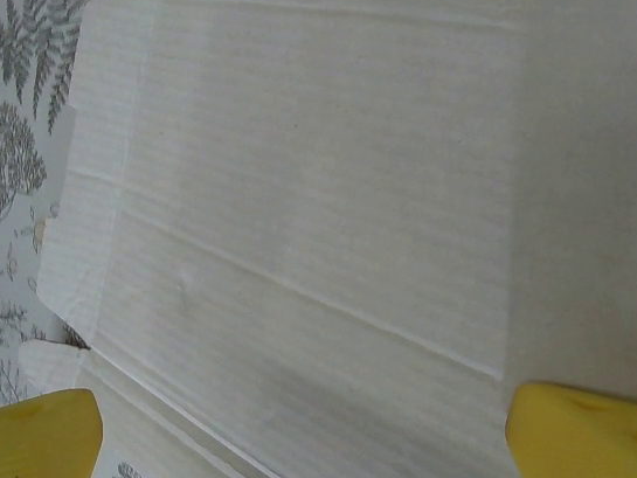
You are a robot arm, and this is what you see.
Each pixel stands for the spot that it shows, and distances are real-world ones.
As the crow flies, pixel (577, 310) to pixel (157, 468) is 13.5cm.
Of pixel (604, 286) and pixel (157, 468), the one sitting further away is pixel (157, 468).
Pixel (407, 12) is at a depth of 10.5cm.
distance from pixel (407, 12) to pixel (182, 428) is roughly 13.4cm
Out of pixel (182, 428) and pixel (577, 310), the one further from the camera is pixel (182, 428).
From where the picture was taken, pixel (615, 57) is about 8.6cm away.
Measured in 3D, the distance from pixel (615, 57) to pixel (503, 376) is 6.6cm.
